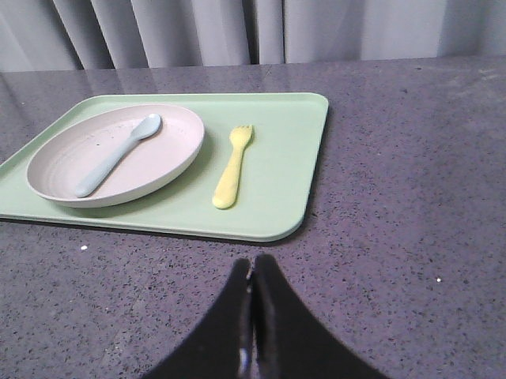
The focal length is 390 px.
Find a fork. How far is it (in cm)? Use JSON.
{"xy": [225, 193], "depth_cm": 37.9}
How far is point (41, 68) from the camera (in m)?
0.81
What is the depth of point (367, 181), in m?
0.38
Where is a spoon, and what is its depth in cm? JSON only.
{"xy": [148, 126], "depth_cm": 49.6}
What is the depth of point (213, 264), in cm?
32.1
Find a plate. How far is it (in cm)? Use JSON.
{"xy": [74, 151], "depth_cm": 48.0}
